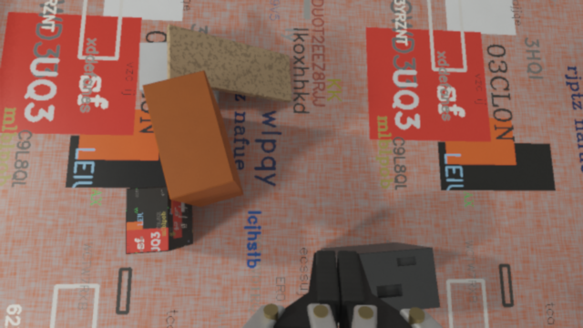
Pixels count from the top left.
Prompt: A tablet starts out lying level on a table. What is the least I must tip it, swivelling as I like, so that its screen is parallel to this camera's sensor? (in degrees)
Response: 10

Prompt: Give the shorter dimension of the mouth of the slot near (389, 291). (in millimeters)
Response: 9

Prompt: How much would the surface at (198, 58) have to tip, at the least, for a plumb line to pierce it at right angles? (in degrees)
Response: 30

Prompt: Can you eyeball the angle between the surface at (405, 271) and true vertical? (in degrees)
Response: 90

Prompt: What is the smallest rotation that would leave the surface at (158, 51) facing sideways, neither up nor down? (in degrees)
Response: 90

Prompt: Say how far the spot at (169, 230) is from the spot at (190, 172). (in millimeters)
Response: 50

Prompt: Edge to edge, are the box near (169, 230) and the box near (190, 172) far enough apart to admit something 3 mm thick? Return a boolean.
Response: True

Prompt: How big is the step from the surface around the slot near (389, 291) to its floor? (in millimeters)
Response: 8

